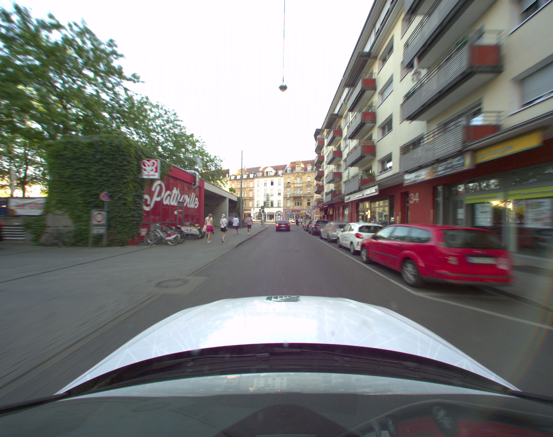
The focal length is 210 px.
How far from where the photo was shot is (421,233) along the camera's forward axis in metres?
4.79

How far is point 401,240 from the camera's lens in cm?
579

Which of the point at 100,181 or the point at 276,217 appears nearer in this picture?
the point at 100,181

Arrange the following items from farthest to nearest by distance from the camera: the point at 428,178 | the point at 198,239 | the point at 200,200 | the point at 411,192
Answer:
the point at 200,200
the point at 198,239
the point at 411,192
the point at 428,178

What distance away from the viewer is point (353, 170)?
75.8 ft

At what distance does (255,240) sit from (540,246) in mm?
14906

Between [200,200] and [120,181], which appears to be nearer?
[120,181]

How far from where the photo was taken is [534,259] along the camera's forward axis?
646 cm

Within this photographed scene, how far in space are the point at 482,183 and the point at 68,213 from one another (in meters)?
20.6

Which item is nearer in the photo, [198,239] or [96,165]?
[96,165]

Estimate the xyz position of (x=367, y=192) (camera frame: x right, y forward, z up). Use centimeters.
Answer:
(671, 1587, 185)

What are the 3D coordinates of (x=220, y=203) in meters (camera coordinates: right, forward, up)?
(-8.20, 28.57, 1.89)

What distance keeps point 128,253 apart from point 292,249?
739cm

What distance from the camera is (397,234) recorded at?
574 cm

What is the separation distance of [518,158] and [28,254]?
18209 mm

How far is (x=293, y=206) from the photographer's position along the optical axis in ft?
230

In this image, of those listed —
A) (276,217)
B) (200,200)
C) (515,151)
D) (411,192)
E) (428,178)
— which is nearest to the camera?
(515,151)

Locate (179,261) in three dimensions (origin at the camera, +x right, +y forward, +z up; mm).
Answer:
(-3677, 7547, -1607)

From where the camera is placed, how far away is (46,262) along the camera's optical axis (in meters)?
6.95

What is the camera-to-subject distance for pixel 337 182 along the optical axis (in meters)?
29.4

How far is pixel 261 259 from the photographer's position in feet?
26.4

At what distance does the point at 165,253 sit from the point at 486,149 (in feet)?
41.8

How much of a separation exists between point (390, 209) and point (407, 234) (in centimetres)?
1216
